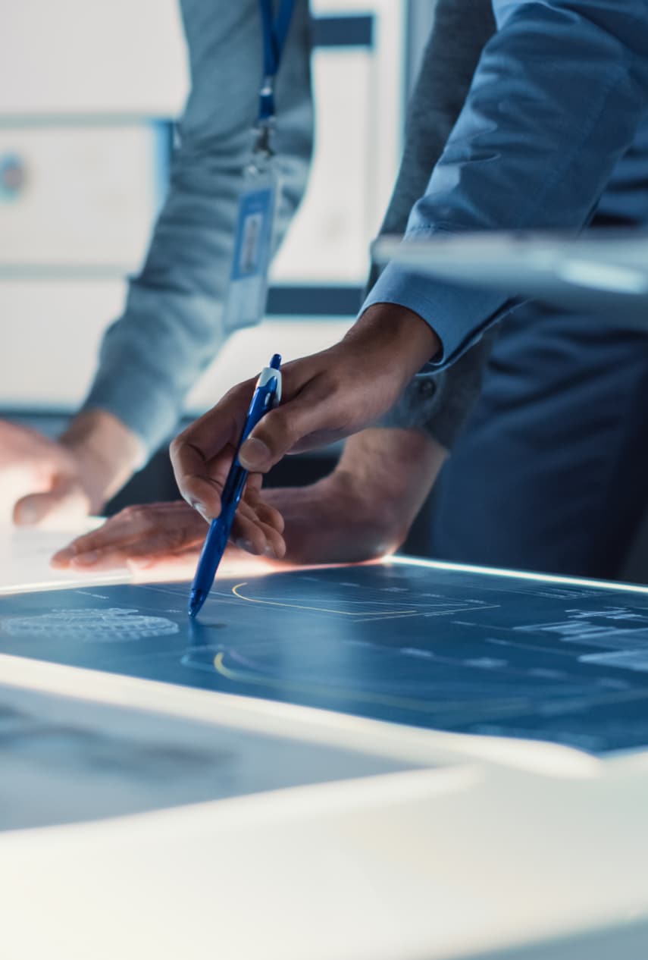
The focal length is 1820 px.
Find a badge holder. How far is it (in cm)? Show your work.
Location: (254, 235)
Opposite edges: (242, 325), (269, 118)
Size in the image = sqrt((269 - 242)^2 + (325 - 118)^2) = 209 px
Real size: about 13.7 cm
Distance from the camera = focal length * real size / size in the image = 1820 * 13.7 / 209 = 119.3 cm
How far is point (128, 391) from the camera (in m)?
1.297
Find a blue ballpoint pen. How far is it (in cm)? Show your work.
Location: (233, 487)
Opposite edges: (191, 614), (277, 353)
Size in the image = sqrt((277 - 191)^2 + (614 - 353)^2) = 275 px
Real size: about 12.4 cm
Distance from the camera = focal length * real size / size in the image = 1820 * 12.4 / 275 = 82.1 cm
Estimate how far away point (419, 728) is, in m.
0.613
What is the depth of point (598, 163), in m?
0.933
